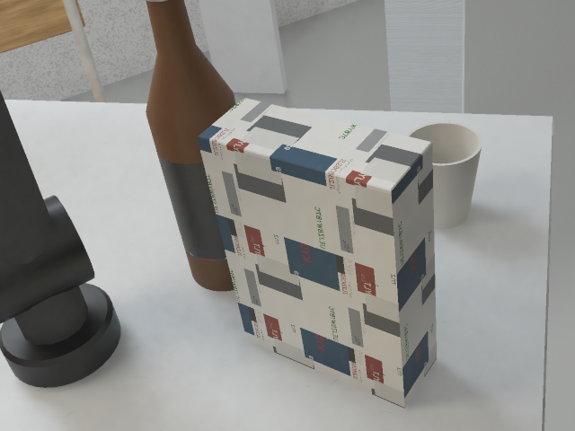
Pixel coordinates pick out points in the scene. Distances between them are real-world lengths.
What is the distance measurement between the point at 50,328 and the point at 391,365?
289mm

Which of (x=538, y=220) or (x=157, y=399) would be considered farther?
(x=538, y=220)

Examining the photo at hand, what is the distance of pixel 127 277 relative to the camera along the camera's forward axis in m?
0.78

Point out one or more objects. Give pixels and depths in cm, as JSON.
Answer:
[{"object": "cup", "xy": [452, 175], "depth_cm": 72.3}]

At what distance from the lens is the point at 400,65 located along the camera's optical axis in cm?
222.1

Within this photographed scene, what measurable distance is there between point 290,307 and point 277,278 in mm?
29

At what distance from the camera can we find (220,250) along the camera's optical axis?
2.345 ft

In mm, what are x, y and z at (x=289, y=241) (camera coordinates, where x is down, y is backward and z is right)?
(19, -571, 2)

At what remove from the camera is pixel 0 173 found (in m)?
0.55

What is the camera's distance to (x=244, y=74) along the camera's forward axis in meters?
2.86

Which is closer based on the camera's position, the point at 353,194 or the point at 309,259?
the point at 353,194

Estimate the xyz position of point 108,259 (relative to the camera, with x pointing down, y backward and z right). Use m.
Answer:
(0.046, -0.808, -0.185)

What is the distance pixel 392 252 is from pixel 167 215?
0.39 meters

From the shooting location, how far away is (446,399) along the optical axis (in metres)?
0.62

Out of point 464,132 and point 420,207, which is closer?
point 420,207

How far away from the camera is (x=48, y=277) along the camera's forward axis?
62.6 centimetres

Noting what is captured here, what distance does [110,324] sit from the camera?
69.0 centimetres

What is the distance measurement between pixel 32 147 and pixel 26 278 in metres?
0.43
